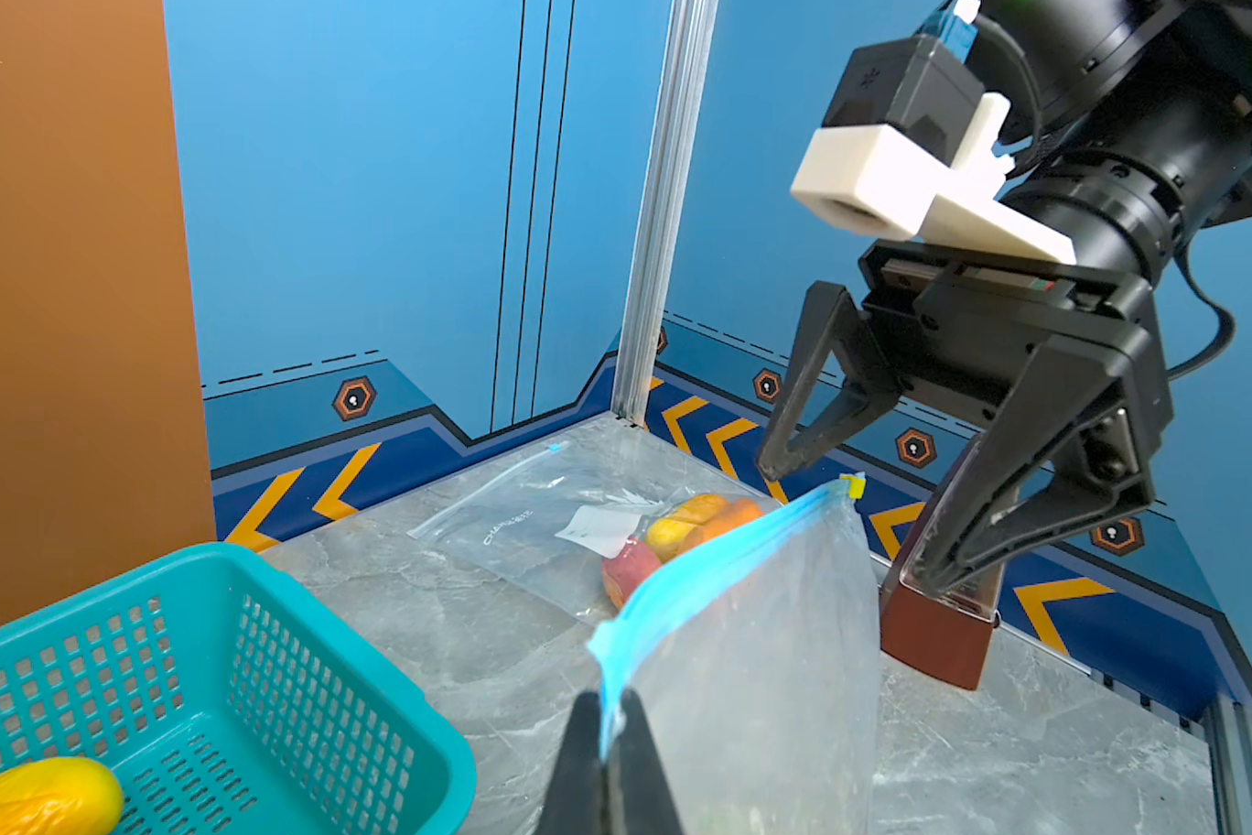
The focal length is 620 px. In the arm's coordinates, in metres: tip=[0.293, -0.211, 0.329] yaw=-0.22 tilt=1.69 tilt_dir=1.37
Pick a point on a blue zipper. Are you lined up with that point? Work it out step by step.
Blue zipper: pixel (712, 569)
Going straight down, the gripper lands at: (611, 721)
Error right in the picture ≈ 0.020 m
Error up in the picture ≈ 0.034 m
Picture right, in the arm's axes = (cos(yaw), sin(yaw)) = (cos(-0.22), sin(-0.22)) = (0.976, -0.218)
Picture up, in the arm's axes = (-sin(yaw), cos(yaw)) = (0.218, 0.976)
Move = error right × picture right + error up × picture up = 0.020 × (0.976, -0.218) + 0.034 × (0.218, 0.976) = (0.027, 0.029) m
Target = tip + move = (0.293, -0.211) + (0.027, 0.029) = (0.320, -0.182) m
Distance to move = √(0.027² + 0.029²) = 0.040 m
Lined up (within 0.02 m)? 0.040 ≥ 0.02, so no
